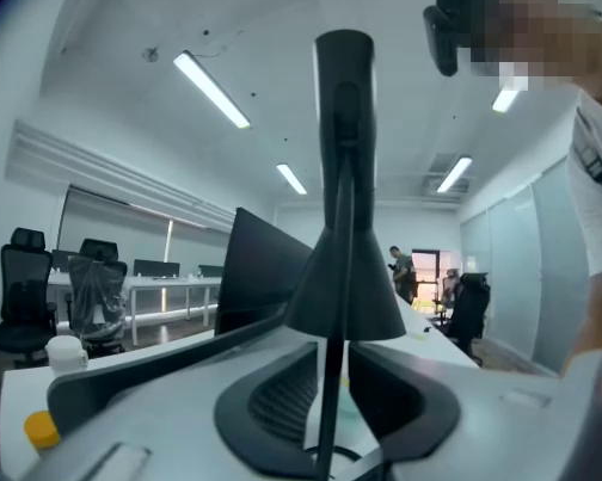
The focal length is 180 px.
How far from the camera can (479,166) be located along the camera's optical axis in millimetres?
2695

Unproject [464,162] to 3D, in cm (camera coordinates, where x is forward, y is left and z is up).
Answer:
(260.6, -315.6, 165.9)

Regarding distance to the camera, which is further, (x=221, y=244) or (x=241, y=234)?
(x=221, y=244)

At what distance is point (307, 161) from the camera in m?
3.94

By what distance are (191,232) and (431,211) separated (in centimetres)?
609.3

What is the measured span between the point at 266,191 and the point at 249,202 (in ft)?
1.99

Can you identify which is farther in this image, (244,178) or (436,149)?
(244,178)

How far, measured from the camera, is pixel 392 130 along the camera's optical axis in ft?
9.07

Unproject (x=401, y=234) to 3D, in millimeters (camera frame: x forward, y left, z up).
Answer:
(4486, -2763, 205)

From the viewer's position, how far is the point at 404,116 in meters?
2.41

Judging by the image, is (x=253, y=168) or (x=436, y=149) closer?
(x=436, y=149)

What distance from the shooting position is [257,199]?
18.063 ft

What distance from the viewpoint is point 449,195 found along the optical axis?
3.96 m

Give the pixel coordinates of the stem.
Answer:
(329,412)

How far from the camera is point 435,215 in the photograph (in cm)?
428.7

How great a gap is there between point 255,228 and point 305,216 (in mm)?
5182

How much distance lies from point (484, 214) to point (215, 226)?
19.719 feet

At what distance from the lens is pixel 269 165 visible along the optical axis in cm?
411.4
